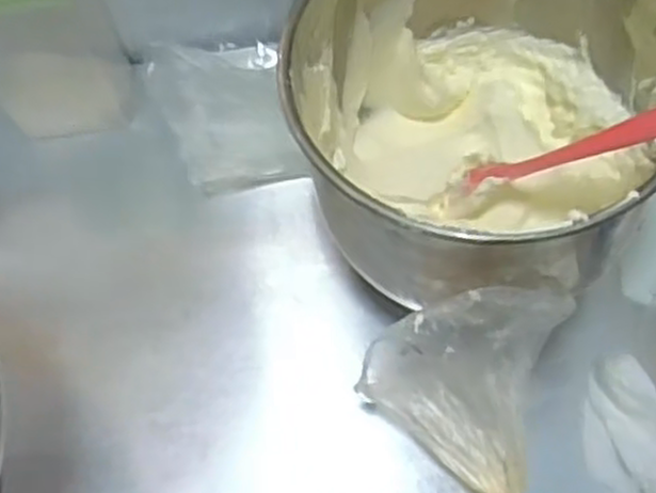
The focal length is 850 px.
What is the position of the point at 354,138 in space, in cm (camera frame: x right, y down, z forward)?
(2.0, -7.8, 61.7)

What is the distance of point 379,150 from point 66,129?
277 mm

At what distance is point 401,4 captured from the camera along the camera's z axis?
1.897 feet

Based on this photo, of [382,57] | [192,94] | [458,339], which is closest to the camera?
[458,339]

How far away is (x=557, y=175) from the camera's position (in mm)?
600

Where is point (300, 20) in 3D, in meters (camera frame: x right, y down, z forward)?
(-0.015, -0.130, 0.496)

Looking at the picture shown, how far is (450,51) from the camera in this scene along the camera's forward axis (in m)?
0.623

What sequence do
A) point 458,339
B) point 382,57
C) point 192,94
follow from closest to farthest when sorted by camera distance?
point 458,339, point 382,57, point 192,94

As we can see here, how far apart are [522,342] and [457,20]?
0.243 metres

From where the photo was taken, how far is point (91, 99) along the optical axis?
2.335 ft

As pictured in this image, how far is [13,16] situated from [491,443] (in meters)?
0.462

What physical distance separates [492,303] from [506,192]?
157mm

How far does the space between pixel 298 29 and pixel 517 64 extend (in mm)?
200

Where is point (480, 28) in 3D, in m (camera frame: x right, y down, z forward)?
(0.110, -0.157, 0.608)

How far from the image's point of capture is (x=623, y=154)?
1.882 feet

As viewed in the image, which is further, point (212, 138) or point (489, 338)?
point (212, 138)

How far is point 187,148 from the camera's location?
71.6 cm

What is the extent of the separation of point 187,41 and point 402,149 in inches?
8.49

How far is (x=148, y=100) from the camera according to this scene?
0.706 m

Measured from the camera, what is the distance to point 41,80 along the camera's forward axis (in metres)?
0.695

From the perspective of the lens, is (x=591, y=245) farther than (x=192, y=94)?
No

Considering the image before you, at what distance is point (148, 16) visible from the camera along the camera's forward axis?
2.301ft

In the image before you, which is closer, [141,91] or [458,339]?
[458,339]
